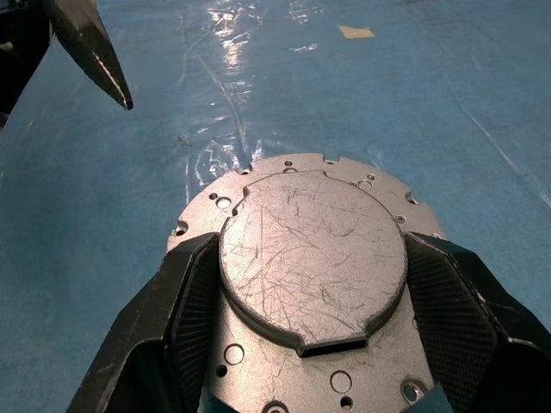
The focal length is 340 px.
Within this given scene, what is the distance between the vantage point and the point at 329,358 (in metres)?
0.081

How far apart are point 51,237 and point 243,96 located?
5.90 inches

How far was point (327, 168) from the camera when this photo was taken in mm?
124

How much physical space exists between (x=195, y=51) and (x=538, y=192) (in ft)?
0.879

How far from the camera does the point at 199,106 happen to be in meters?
0.239

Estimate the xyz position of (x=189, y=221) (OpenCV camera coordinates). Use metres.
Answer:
(-0.026, 0.004, 0.110)

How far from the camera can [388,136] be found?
0.207 m

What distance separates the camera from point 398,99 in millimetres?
231

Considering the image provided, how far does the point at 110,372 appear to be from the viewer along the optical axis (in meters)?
0.056

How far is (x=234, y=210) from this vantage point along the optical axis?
10.7 centimetres

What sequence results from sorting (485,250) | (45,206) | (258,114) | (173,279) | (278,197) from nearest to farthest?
(173,279), (278,197), (485,250), (45,206), (258,114)

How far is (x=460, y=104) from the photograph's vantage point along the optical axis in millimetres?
224

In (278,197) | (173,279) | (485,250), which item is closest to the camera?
(173,279)

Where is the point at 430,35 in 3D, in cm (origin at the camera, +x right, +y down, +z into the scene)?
(13.5, -14.7, 28.8)

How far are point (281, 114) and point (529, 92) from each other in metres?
0.169

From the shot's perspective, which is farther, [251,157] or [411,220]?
[251,157]

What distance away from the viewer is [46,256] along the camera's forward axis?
0.542 feet

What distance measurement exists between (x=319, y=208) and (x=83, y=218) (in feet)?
0.457

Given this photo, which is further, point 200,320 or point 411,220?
point 411,220

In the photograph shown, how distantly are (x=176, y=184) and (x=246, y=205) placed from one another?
0.324 ft

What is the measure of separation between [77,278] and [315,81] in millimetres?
199

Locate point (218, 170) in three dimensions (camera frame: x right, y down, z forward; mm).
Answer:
(-31, -21, 196)

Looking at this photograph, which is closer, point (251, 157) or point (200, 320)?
point (200, 320)
